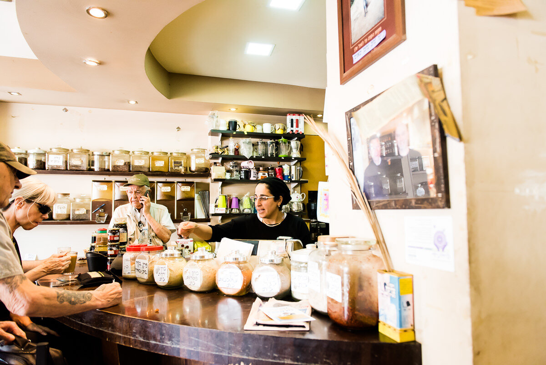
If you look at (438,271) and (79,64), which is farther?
(79,64)

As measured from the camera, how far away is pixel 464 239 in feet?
2.62

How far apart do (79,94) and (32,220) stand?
7.04ft

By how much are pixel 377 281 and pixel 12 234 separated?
211 cm

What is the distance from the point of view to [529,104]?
87 cm

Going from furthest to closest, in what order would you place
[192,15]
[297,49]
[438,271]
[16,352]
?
1. [297,49]
2. [192,15]
3. [16,352]
4. [438,271]

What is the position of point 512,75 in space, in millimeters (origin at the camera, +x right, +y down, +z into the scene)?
(639, -284, 868)

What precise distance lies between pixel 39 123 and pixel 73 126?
392mm

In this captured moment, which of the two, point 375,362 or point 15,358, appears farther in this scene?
point 15,358

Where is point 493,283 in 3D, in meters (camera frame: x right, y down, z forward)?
(0.54, 0.25, 0.80)

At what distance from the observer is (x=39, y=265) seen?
202cm

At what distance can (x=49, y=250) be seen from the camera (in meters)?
4.13

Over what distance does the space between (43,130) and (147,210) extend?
198 cm

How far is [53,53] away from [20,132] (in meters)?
1.95

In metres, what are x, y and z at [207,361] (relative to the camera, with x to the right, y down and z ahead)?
(-0.20, 0.56, 1.02)

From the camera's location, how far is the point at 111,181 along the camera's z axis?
414 cm

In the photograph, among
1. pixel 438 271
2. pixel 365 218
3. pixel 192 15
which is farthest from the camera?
pixel 192 15

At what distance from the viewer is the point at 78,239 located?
4195mm

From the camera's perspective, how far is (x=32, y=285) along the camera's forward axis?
49.7 inches

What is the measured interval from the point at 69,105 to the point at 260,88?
253 cm

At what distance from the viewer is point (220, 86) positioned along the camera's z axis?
167 inches

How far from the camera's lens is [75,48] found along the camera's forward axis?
2.70 meters

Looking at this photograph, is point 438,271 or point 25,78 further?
point 25,78
